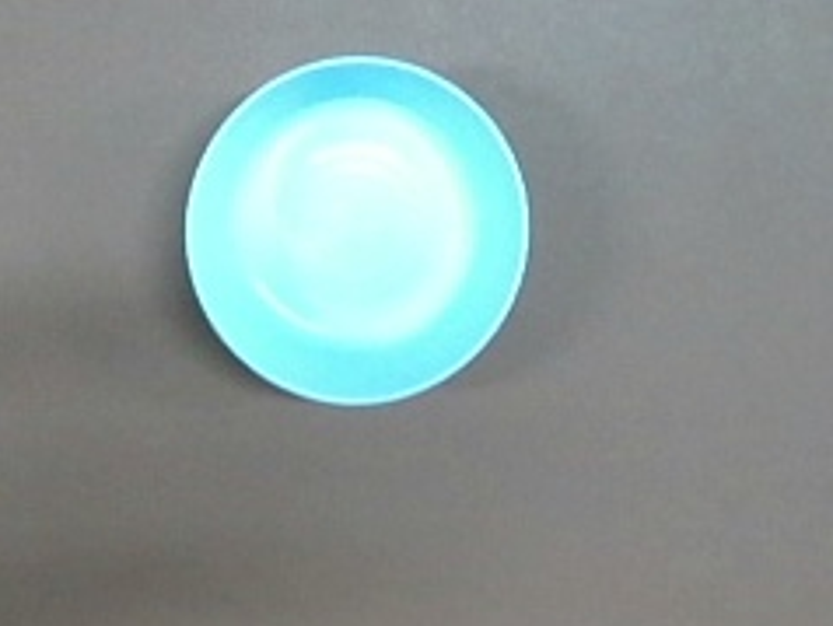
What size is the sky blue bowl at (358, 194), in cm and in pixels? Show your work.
Physical size ≈ 12.5 cm
Edge pixels: (357, 57), (357, 403)
Apparent size = 403 - 57 = 346 px
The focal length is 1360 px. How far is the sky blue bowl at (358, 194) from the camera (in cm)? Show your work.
Distance from the camera = focal length × physical size / apparent size = 1360 × 12.5 / 346 = 49.1 cm
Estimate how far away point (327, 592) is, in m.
0.55
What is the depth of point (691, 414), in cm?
52.7
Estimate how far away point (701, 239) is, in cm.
51.0
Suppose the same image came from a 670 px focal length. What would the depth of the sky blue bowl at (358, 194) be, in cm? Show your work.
Distance from the camera = focal length × physical size / apparent size = 670 × 12.5 / 346 = 24.2 cm
